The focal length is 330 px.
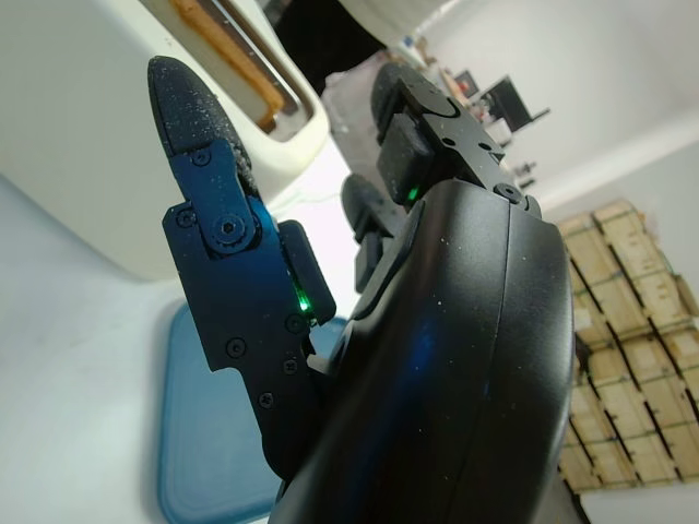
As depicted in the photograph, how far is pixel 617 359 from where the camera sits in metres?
3.019

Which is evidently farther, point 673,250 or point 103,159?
point 673,250

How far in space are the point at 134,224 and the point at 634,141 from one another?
4.237 metres

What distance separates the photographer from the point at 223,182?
73mm

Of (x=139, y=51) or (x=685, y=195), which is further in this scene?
(x=685, y=195)

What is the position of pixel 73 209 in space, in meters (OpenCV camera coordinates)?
(-0.177, -0.032, 0.218)

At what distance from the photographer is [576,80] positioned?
10.279 feet

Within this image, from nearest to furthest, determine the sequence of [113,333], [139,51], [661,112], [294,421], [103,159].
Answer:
[294,421]
[139,51]
[103,159]
[113,333]
[661,112]

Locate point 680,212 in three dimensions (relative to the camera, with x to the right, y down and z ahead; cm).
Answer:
(324.6, -42.0, 301.4)

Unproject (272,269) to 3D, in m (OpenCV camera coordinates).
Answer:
(-0.014, 0.003, 0.072)

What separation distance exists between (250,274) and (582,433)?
4.166 metres

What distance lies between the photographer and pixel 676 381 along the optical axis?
265.4 cm

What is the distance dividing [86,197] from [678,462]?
4476 mm

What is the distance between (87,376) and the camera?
0.694 feet

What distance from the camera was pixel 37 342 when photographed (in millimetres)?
201

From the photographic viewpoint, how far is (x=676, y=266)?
10.139 ft

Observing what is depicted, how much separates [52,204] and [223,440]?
0.672 ft

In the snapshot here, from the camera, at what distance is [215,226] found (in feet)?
0.236

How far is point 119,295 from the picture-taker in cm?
24.4

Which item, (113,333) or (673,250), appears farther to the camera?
(673,250)

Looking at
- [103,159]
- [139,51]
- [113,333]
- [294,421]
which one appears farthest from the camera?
[113,333]

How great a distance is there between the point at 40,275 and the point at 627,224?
4216 mm

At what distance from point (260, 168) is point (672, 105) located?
14.118 ft
